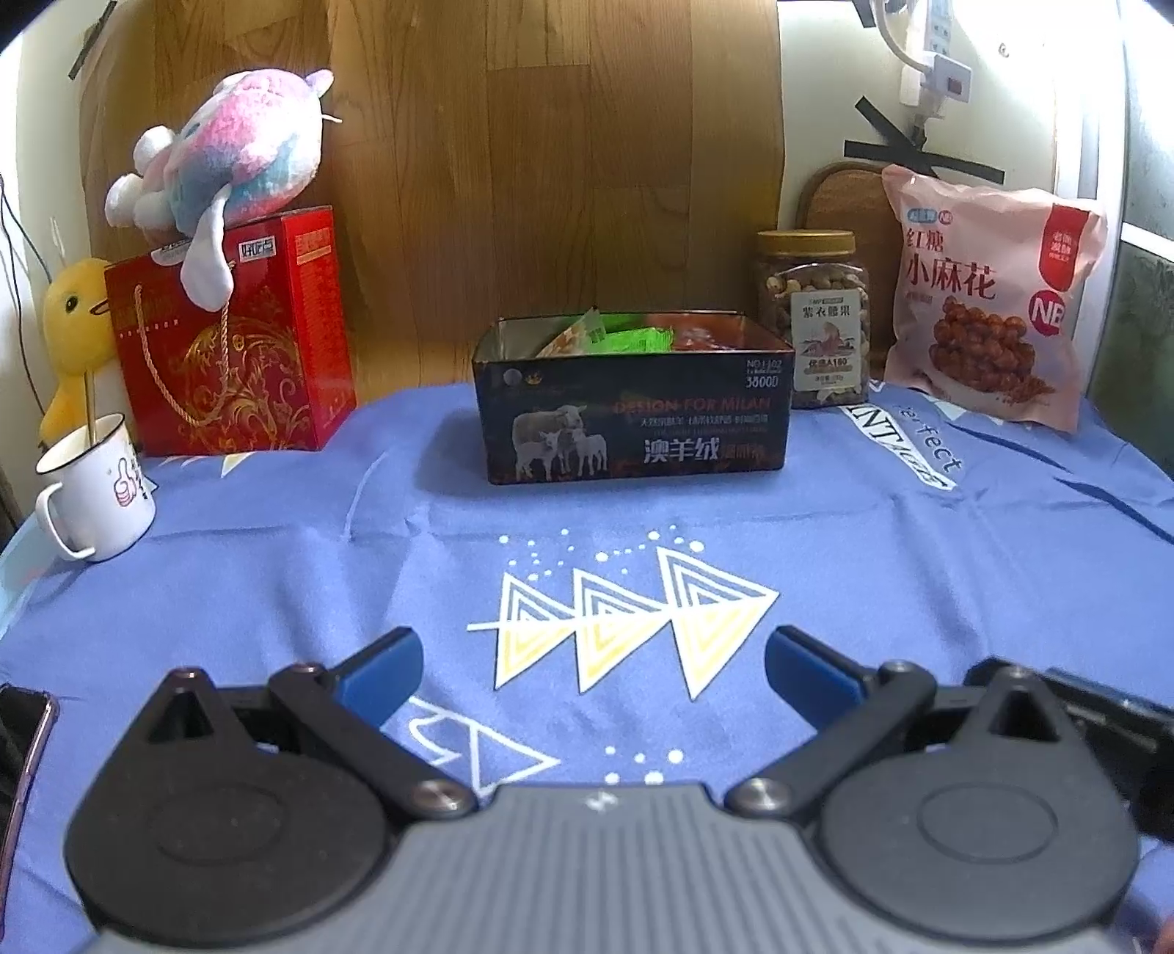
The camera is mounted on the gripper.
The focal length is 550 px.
The dark open tin box near (632, 412) is roughly 8 inches across.
Depth comparison of the red gift box near (236, 339) and the plush toy: the farther is the red gift box.
Comparing how far the nut jar and the dark open tin box near (632, 412) are from the camera, the nearer is the dark open tin box.
The actual distance between the wooden panel near (550, 147) and the pink snack bag near (990, 295) is close to 16 inches.
